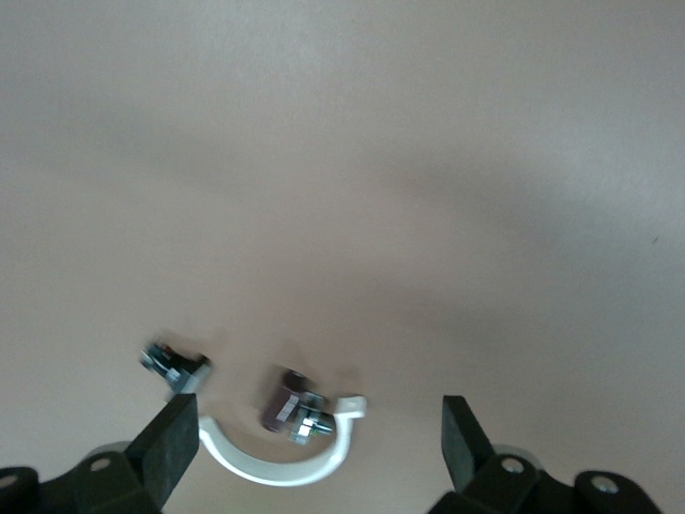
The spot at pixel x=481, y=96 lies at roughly 32.2 cm from the camera.
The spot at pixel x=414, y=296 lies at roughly 38.9 cm from the camera.
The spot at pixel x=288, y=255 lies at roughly 38.5 cm from the camera.
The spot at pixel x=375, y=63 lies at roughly 32.1 cm from the camera.
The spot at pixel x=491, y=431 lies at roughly 43.7 cm from the camera.
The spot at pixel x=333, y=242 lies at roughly 37.6 cm from the camera.
